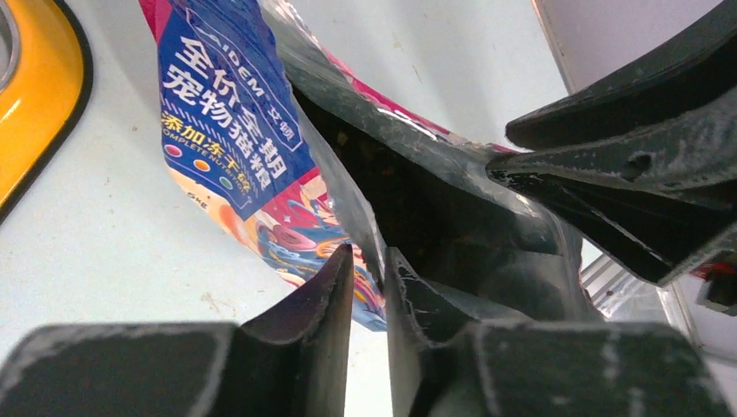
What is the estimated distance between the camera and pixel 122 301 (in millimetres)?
370

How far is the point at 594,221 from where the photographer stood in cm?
12.9

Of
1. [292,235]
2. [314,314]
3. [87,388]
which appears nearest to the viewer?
[87,388]

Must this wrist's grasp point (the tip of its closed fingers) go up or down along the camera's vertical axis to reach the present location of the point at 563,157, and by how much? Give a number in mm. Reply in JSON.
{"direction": "up", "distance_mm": 35}

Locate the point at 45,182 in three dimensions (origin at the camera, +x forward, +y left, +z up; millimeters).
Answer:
(349, 308, 25)

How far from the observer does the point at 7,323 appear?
13.30 inches

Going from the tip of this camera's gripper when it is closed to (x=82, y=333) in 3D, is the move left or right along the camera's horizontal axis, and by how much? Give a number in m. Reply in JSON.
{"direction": "left", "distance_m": 0.024}

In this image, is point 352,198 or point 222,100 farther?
point 222,100

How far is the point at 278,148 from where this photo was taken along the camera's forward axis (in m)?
0.18

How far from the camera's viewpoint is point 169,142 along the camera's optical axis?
0.775ft

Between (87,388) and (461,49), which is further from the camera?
(461,49)

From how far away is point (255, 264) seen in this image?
41.6 cm

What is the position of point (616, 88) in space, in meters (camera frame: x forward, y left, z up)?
(0.119, -0.079, 0.039)

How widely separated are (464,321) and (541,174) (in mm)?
78

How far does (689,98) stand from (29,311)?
0.49 m

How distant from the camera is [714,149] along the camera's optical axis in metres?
0.07

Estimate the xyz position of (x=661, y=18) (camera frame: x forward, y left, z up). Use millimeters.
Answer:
(513, -403, 264)

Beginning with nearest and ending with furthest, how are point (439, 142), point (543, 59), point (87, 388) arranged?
point (87, 388) < point (439, 142) < point (543, 59)

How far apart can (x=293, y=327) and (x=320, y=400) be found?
0.051 feet

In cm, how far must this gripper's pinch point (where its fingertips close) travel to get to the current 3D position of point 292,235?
10.7

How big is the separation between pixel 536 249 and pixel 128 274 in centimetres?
38.1

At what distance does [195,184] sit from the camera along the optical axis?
0.898 ft

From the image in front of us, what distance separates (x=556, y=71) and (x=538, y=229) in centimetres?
53.5

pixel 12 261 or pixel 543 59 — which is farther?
pixel 543 59

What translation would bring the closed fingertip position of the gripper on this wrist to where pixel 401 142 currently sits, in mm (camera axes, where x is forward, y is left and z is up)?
(6, -15, 45)

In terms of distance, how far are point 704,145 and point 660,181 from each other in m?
0.01

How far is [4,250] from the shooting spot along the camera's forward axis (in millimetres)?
338
